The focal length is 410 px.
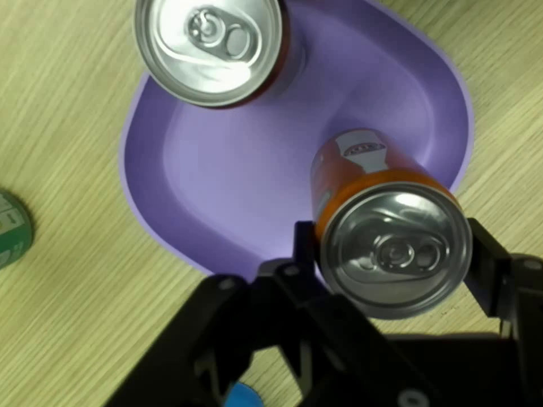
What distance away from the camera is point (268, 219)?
0.284 meters

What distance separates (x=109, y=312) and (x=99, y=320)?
10 mm

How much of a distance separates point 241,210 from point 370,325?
19.8 cm

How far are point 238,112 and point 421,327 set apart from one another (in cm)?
19.8

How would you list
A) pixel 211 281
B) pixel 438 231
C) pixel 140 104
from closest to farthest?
pixel 211 281 < pixel 438 231 < pixel 140 104

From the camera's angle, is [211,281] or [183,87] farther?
[183,87]

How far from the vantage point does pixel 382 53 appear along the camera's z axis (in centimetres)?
24.5

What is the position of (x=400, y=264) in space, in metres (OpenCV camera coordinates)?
(0.046, 0.022, 0.144)

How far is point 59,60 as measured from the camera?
27.4cm

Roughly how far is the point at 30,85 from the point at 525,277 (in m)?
0.297

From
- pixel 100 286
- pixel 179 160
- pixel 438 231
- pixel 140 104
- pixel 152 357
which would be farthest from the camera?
pixel 100 286

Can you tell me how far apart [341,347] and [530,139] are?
0.759 ft

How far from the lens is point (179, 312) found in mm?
108

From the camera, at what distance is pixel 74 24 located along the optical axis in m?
0.267

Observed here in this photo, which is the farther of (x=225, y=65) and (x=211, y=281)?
(x=225, y=65)

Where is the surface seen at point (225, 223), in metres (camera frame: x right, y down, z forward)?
(-0.031, 0.014, 0.287)

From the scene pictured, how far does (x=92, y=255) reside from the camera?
309mm

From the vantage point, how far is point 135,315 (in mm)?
318

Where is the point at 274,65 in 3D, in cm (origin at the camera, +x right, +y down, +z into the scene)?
(0.1, -5.0, 15.0)

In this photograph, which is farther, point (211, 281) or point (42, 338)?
point (42, 338)

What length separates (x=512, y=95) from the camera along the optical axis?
242 mm

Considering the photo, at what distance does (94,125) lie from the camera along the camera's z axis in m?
0.282

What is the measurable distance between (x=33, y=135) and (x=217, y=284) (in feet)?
0.764
